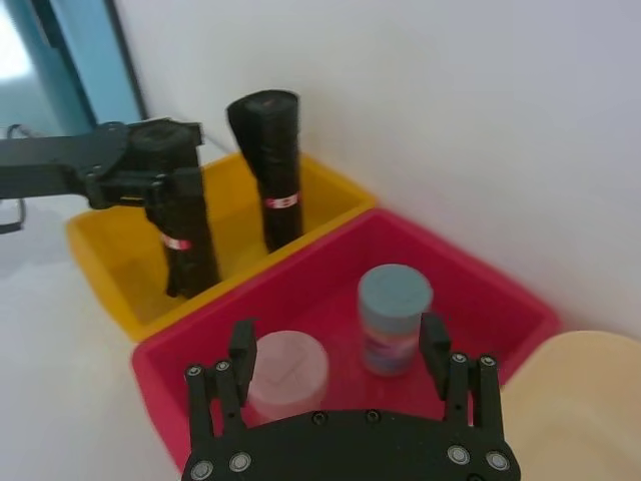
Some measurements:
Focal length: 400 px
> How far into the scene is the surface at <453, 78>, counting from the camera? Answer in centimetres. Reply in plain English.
The distance from the camera to the surface at <453, 78> is 27.5 centimetres.
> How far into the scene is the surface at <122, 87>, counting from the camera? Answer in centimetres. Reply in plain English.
The distance from the camera to the surface at <122, 87> is 80.1 centimetres.
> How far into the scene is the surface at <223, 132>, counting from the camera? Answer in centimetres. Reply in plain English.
The distance from the camera to the surface at <223, 132> is 59.7 centimetres.
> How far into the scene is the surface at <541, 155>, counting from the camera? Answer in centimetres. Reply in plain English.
The distance from the camera to the surface at <541, 155> is 25.2 centimetres.
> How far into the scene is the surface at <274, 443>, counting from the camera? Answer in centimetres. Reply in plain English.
The distance from the camera to the surface at <274, 443> is 10.3 centimetres.
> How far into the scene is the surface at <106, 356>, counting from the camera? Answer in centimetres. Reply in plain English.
The distance from the camera to the surface at <106, 356> is 33.6 centimetres.
